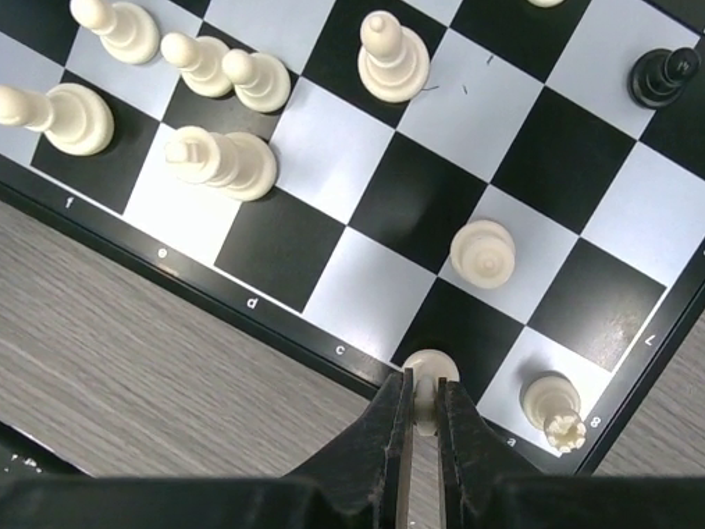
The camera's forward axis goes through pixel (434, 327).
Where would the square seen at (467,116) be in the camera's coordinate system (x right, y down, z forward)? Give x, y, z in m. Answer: (0.010, -0.061, 0.156)
